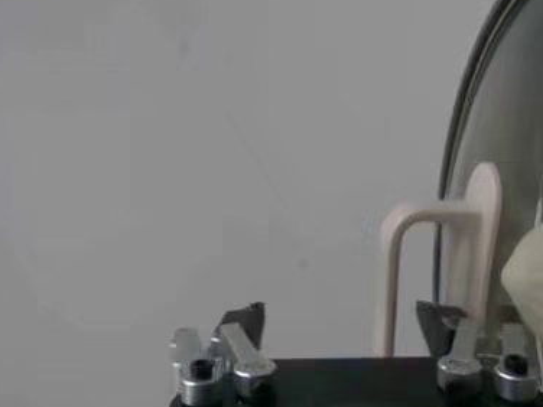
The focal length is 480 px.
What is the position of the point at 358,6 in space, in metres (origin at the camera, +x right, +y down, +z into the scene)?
(0.091, -0.205, 0.485)

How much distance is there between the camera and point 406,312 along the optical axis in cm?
50.6

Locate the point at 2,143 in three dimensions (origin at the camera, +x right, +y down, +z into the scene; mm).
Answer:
(-289, -65, 541)

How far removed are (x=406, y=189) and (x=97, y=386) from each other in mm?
410

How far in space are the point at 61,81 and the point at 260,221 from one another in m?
0.26

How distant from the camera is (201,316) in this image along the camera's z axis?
53.5 centimetres

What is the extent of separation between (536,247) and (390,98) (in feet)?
0.90

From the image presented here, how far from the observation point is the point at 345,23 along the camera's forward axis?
48.8cm

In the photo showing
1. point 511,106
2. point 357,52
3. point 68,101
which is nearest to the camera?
point 511,106

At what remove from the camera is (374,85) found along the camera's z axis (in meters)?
0.49

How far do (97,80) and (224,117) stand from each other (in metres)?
0.14

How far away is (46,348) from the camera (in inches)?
21.96

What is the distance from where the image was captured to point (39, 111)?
0.53 metres

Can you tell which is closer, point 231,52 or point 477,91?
point 477,91

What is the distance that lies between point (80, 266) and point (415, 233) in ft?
1.21

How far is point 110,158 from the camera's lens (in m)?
0.53

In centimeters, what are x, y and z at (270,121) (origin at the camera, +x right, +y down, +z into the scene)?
(0.1, -8.7, 50.8)

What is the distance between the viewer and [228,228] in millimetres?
523

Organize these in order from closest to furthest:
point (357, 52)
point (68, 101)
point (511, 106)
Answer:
1. point (511, 106)
2. point (357, 52)
3. point (68, 101)

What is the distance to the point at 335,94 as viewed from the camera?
497 mm

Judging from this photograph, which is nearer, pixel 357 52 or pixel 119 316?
pixel 357 52

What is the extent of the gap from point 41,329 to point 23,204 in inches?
5.57

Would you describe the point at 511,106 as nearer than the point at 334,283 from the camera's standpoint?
Yes
